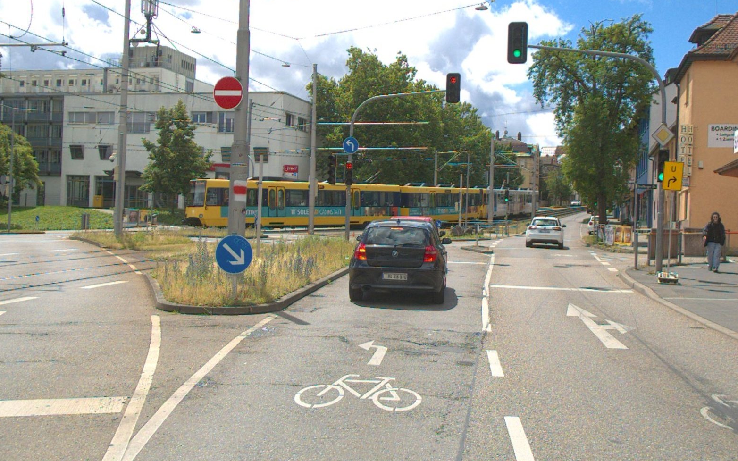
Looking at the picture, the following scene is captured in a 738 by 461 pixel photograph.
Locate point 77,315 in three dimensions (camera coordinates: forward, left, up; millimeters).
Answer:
(11178, 4276, -1189)

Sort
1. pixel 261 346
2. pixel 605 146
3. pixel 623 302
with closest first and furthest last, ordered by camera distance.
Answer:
pixel 261 346
pixel 623 302
pixel 605 146

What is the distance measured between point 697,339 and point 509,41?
11750 mm

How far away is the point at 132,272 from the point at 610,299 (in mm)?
11217

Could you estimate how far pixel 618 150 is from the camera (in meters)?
44.0

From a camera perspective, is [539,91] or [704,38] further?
[539,91]

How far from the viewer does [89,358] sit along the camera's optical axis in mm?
8039

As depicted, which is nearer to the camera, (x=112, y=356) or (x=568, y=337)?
(x=112, y=356)

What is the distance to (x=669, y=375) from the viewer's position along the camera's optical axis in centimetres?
764

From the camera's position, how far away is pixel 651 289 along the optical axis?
15727 mm

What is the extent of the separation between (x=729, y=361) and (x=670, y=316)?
4.00 meters

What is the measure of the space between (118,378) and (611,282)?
554 inches

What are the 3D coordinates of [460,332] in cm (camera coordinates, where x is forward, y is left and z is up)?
(1015, -121, -130)

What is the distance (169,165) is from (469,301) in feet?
199

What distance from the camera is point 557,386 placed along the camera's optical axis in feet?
23.5

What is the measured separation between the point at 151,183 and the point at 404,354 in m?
66.4

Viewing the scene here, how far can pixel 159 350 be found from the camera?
8509 millimetres

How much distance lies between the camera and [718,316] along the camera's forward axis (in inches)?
478

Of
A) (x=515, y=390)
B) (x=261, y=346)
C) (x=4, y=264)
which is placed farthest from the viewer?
(x=4, y=264)

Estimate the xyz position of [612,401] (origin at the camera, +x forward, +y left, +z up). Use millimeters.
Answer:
(6613, -2096, -1409)

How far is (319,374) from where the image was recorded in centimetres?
746

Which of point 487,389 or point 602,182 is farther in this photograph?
point 602,182

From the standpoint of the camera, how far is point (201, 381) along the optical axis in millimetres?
7026
